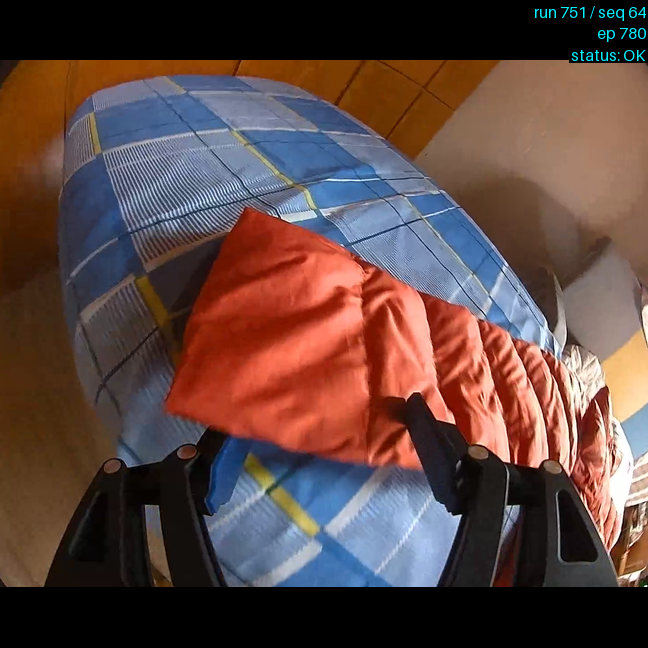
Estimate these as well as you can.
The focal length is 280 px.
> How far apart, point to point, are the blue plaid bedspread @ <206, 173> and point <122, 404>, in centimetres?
18.1
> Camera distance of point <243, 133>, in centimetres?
24.4
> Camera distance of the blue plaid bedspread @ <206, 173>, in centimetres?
18.5
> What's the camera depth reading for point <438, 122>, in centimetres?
102.1
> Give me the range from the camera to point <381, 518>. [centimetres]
11.4
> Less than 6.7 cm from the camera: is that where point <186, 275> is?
no
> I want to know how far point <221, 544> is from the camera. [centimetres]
8.0
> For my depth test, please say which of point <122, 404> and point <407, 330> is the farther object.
point <407, 330>
